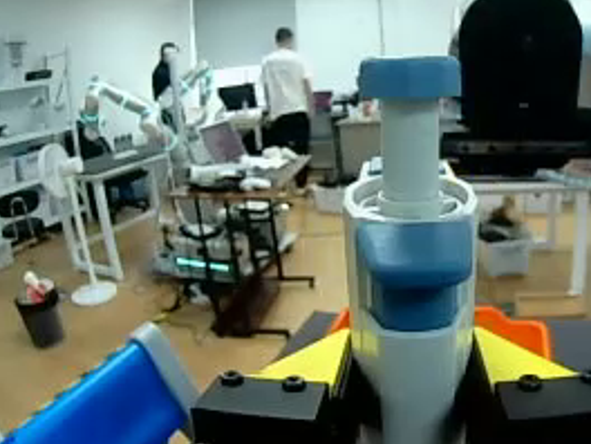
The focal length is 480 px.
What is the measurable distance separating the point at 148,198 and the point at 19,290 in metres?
2.063

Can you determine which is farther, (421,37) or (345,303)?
(421,37)

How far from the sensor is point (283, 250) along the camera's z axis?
10.708ft

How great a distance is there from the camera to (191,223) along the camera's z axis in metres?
2.980

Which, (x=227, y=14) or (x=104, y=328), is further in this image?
(x=227, y=14)

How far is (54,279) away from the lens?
125.74 inches

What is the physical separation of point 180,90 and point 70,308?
1.589 meters

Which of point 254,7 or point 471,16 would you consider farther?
point 254,7

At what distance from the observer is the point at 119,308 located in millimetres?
2704

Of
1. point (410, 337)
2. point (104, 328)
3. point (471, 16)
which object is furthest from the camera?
point (104, 328)

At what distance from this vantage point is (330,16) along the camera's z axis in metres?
5.247

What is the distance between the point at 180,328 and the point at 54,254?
6.428 feet

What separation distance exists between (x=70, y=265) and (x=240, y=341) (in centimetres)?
193.9

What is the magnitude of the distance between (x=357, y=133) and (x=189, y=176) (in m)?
2.285

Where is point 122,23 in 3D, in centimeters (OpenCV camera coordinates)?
(-219.4, -223.7, 510.3)

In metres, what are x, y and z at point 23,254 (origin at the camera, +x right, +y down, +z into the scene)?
(-2.434, 0.362, 3.720)

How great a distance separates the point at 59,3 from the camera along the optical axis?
13.992 feet

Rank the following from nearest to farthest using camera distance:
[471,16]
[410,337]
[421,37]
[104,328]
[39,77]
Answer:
[410,337] → [471,16] → [104,328] → [39,77] → [421,37]

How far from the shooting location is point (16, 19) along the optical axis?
12.669ft

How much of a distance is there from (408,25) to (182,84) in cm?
276.9

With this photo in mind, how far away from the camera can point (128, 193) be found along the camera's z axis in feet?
15.745

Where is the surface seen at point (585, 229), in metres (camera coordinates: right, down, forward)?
(1.102, 0.058, 1.589)

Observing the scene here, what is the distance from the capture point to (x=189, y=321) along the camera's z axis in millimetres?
2486
